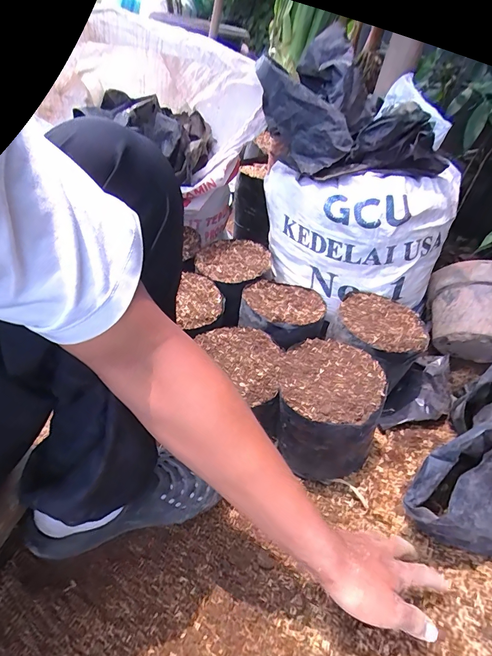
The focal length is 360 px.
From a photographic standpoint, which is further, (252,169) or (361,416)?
(252,169)

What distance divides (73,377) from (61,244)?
0.15 m

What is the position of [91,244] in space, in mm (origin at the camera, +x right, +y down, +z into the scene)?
(-102, -55, 236)

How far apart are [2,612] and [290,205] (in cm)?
73.8

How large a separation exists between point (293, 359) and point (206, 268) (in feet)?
0.93

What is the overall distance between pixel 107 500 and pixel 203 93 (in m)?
0.89

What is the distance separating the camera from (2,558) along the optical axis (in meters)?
0.48

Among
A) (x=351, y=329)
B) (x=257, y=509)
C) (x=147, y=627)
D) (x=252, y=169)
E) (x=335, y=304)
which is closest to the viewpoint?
(x=257, y=509)

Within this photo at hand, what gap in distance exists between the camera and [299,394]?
506mm

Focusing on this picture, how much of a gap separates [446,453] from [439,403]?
23.2cm

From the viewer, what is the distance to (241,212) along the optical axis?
102.5cm

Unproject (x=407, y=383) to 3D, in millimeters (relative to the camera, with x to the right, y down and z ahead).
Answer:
(300, 103, 662)

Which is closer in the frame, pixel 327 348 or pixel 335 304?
pixel 327 348

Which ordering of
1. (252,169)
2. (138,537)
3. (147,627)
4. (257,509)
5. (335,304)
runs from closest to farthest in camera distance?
(257,509)
(147,627)
(138,537)
(335,304)
(252,169)

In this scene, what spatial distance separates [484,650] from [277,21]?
3.647 feet

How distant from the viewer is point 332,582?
319mm

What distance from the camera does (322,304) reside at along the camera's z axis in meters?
0.68

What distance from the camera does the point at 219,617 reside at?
1.417 feet

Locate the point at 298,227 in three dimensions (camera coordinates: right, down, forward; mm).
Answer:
(102, -194, 692)

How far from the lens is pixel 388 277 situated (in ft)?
2.20

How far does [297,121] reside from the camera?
24.25 inches

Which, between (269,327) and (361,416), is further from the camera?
(269,327)

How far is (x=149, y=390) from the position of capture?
0.926ft
